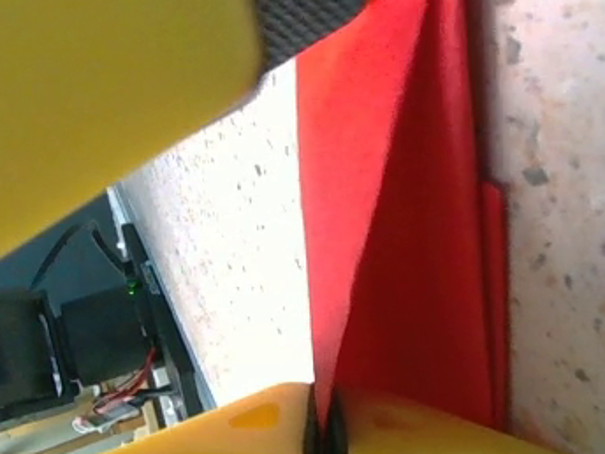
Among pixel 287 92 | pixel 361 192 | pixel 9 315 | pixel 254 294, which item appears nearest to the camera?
pixel 361 192

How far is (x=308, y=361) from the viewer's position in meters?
0.161

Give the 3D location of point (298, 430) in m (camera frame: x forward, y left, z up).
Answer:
(0.077, 0.000, -0.022)

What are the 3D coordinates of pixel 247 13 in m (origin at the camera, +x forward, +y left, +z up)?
(0.047, 0.004, 0.015)

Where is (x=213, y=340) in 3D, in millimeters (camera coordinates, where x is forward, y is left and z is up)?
(309, 39, -49)

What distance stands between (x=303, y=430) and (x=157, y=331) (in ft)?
1.370

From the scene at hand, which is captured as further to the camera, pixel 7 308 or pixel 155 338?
pixel 155 338

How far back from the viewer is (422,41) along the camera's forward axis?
68mm

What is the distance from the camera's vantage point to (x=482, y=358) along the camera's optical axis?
0.077 m

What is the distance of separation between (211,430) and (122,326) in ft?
1.419

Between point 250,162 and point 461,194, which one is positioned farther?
point 250,162

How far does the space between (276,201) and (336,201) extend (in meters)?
0.057

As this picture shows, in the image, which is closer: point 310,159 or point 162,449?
point 162,449

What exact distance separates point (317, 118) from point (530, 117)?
36mm

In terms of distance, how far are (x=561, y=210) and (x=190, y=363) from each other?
399 millimetres

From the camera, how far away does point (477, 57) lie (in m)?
0.066

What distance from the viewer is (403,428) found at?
77 mm

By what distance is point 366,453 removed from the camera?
0.071m

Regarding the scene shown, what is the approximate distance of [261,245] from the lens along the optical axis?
173 mm

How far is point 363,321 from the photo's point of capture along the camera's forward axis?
9.2cm

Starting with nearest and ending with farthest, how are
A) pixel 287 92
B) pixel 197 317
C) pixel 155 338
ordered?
pixel 287 92 → pixel 197 317 → pixel 155 338

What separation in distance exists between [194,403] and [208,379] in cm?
8.7

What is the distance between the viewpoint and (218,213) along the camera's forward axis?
0.215 m
